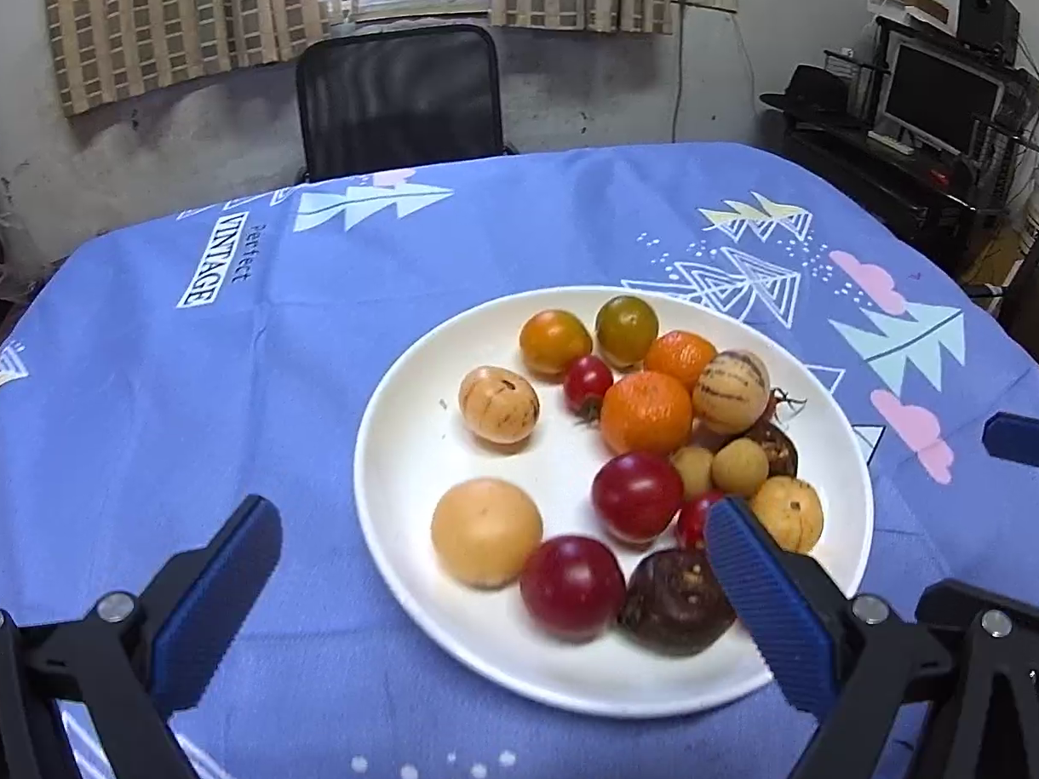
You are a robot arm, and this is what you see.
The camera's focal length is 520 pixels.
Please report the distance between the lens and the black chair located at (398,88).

98.4 cm

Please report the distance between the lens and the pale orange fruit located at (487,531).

19.6 cm

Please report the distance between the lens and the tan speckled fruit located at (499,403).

25.1 cm

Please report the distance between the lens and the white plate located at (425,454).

25.9 cm

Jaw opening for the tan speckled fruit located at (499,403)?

4.0 cm

